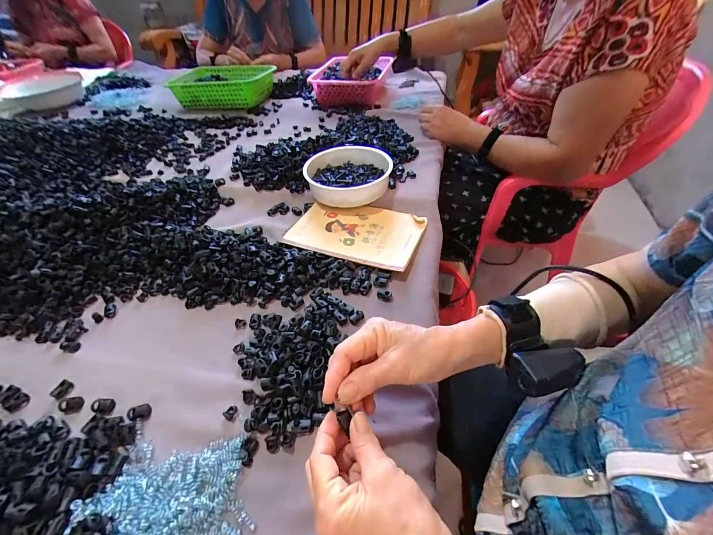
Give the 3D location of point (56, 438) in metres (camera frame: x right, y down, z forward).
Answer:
(-0.303, 0.172, 0.319)

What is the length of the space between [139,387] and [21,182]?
521 mm

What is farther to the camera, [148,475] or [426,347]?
[148,475]

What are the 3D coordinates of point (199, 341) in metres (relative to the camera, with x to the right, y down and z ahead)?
(-0.202, 0.095, 0.409)

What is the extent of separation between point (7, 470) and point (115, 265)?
28.5cm

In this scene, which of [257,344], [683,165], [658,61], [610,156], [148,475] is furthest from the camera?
[683,165]

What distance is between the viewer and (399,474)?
21.6cm

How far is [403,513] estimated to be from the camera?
0.198 metres

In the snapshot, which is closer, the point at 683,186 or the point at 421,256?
the point at 421,256

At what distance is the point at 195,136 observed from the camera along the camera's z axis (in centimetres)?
83.1

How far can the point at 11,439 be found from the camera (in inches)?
12.37

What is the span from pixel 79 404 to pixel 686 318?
21.47 inches

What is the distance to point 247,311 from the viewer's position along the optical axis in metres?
0.430

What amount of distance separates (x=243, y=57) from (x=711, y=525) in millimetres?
1492

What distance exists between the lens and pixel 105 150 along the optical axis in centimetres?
72.8

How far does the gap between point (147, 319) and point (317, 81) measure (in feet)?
2.672

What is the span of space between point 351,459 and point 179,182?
598 mm

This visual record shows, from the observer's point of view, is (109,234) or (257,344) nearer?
(257,344)

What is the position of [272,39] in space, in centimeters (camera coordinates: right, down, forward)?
(-35.9, -97.2, 135.1)

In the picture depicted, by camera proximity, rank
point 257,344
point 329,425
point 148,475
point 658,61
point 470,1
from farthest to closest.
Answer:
point 470,1, point 658,61, point 257,344, point 148,475, point 329,425

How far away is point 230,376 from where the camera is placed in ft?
1.202

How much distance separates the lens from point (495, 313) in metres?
0.304

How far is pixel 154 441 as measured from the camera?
1.049 ft
